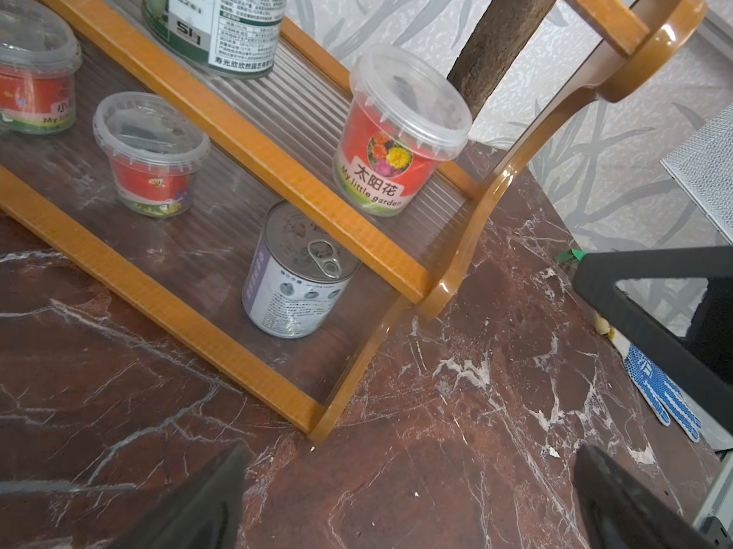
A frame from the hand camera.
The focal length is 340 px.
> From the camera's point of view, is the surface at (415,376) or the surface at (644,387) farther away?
surface at (644,387)
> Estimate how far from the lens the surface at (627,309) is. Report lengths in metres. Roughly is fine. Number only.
0.11
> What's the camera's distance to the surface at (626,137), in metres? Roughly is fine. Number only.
0.67
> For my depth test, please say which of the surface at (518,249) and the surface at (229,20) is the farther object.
surface at (518,249)
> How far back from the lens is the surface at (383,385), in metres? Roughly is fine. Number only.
0.33
